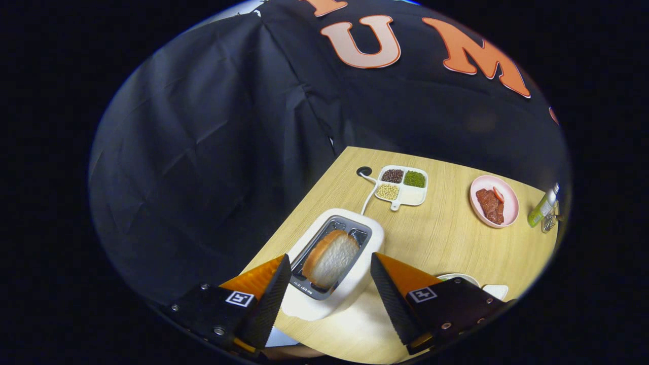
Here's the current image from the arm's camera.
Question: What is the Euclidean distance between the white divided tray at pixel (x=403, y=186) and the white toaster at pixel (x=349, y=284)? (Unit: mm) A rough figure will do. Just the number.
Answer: 374

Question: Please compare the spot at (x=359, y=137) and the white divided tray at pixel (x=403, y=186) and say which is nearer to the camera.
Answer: white divided tray at pixel (x=403, y=186)

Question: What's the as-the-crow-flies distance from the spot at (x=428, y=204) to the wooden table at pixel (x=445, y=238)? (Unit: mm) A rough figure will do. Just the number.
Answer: 130

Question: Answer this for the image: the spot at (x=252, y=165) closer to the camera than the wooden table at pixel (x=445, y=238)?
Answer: no

